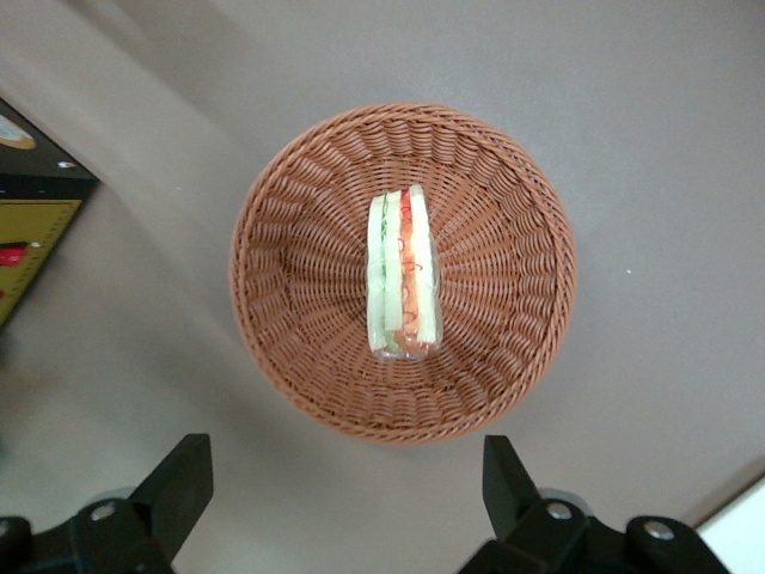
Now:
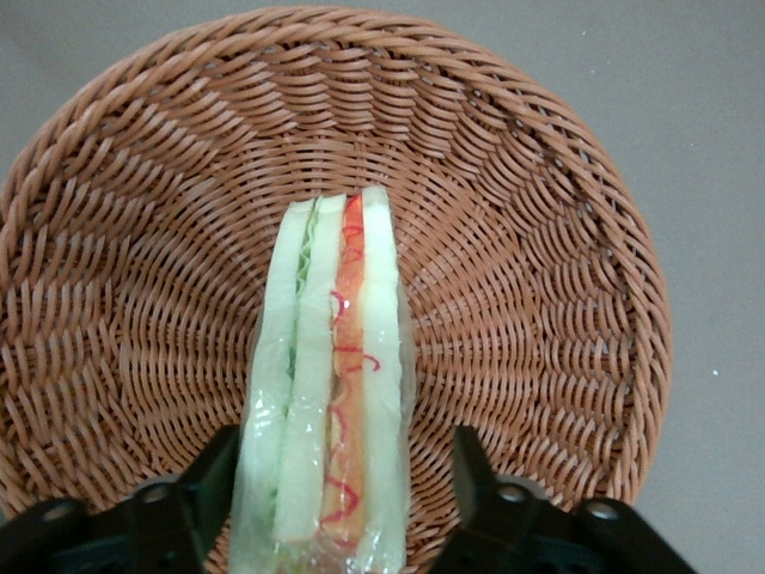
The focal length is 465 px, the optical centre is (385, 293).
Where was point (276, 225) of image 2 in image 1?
[366, 209]
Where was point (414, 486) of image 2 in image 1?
[451, 347]
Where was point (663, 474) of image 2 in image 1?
[601, 334]
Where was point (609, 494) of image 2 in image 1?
[548, 333]
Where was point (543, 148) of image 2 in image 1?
[497, 158]
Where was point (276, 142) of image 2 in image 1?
[362, 165]
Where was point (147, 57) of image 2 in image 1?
[304, 137]
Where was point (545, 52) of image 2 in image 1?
[506, 95]
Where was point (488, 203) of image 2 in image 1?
[478, 186]
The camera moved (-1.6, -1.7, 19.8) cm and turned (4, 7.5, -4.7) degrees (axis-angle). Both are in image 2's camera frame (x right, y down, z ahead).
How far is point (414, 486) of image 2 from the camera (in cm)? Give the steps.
Match in image 1: (451, 347)
Lens distortion: small
With the camera's turn undone = (451, 347) rotated by (-4, -7.5, 4.7) degrees = (384, 382)
Shift in y = 382 - 486 = -104 px
Pixels from centre = 382 - 293 = 89 px
Depth = (focal length × move down - pixels from centre × move ahead) / shift = (465 × (-1.7) - 89 × 19.8) / (-104) = (-790.5 - 1762.2) / (-104) = -2552.7 / (-104) = 24.5 cm
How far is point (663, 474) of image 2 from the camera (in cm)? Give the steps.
Match in image 1: (601, 334)
Lens distortion: small
With the camera's turn undone = (601, 334) rotated by (-4, -7.5, 4.7) degrees = (527, 379)
Shift in x = 527 - 663 = -136 px
Pixels from centre = 527 - 385 = 142 px
Depth = (focal length × move right - pixels from centre × move ahead) / shift = (465 × (-1.6) - 142 × 19.8) / (-136) = (-744 - 2811.6) / (-136) = -3555.6 / (-136) = 26.1 cm
